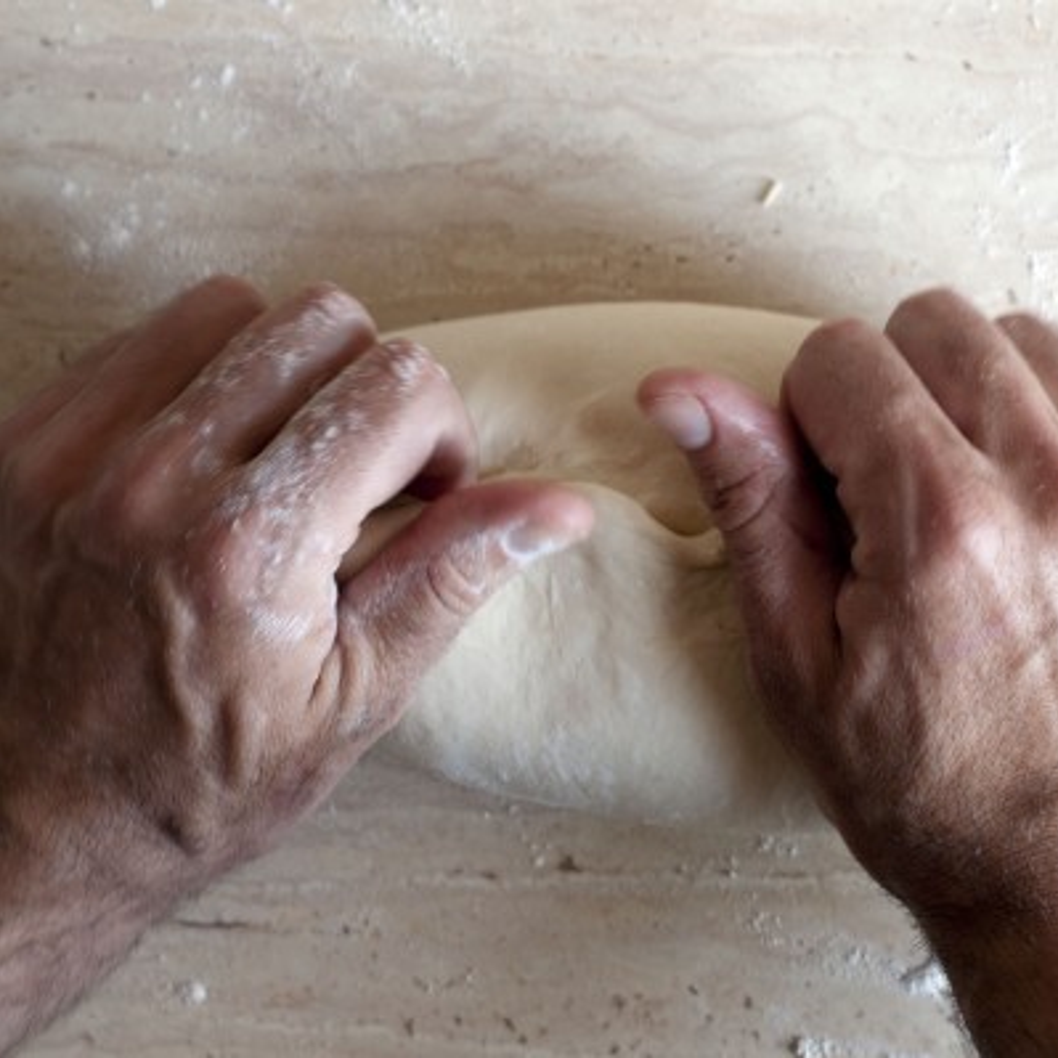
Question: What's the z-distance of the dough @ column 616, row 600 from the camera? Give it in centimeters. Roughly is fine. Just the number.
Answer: 49

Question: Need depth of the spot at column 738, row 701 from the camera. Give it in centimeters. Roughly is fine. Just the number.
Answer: 49

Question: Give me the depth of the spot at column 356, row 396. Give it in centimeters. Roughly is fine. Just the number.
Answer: 44

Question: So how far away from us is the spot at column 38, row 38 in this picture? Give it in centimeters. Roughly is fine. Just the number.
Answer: 58

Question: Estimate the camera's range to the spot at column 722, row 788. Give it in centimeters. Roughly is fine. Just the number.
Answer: 50

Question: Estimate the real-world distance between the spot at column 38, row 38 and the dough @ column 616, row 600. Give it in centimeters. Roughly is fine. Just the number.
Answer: 24

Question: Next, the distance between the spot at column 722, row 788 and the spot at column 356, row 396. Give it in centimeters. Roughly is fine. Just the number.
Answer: 13

